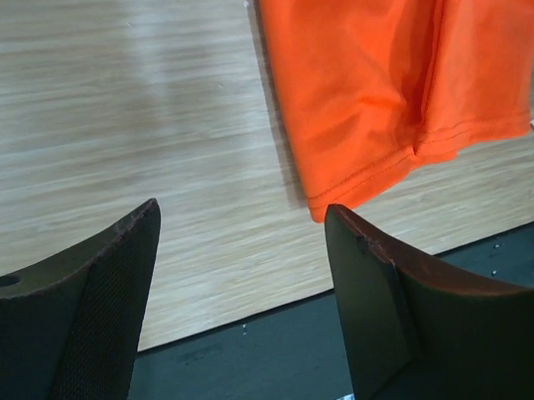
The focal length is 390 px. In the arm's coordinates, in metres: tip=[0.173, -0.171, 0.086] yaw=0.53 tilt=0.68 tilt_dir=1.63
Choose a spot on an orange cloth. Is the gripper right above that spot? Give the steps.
Orange cloth: at (399, 25)
Where the gripper would land: (199, 161)
Gap right in the image ≈ 0.115 m
Gap up in the image ≈ 0.073 m
Image right, in the arm's axes = (cos(yaw), sin(yaw)) = (cos(0.53), sin(0.53)) = (0.863, 0.506)
Image up, in the arm's axes = (-sin(yaw), cos(yaw)) = (-0.506, 0.863)
Move = gap right * image right + gap up * image up = 0.115 * (0.863, 0.506) + 0.073 * (-0.506, 0.863) = (0.062, 0.121) m
Target = tip + move = (0.173, -0.171) + (0.062, 0.121) = (0.235, -0.050) m
Distance to move = sqrt(0.062^2 + 0.121^2) = 0.136 m
Lined up (within 0.02 m)? 0.136 >= 0.02, so no
